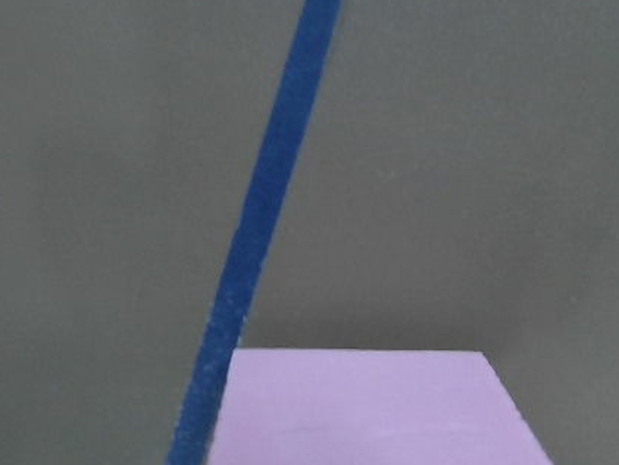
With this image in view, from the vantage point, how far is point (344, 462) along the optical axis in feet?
0.41

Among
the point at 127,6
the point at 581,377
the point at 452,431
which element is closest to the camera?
the point at 452,431

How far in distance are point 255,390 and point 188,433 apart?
0.06m

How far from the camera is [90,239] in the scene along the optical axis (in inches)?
7.13

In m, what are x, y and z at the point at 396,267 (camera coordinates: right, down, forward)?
(0.023, 0.009, 0.183)

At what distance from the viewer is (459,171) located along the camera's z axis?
17.7 centimetres

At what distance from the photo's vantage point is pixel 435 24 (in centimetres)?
16.9

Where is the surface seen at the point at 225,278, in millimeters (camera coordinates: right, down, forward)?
(-23, 12, 184)

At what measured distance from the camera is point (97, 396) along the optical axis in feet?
0.63

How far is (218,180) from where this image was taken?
0.583 feet

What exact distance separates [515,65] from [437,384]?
0.08 meters

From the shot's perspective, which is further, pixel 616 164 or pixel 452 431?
pixel 616 164

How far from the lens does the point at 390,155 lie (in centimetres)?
17.6

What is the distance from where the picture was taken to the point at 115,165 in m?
0.18

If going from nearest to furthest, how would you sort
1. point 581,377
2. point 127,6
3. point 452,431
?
point 452,431
point 127,6
point 581,377

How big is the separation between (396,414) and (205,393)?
70 millimetres

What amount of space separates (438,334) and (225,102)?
0.279 ft

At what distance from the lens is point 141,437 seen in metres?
0.19

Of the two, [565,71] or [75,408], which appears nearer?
[565,71]

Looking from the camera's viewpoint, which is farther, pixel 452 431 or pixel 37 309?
pixel 37 309

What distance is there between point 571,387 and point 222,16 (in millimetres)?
137

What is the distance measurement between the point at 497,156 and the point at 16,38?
0.417 ft

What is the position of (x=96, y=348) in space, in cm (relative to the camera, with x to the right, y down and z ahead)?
(-5.8, 3.1, 18.8)
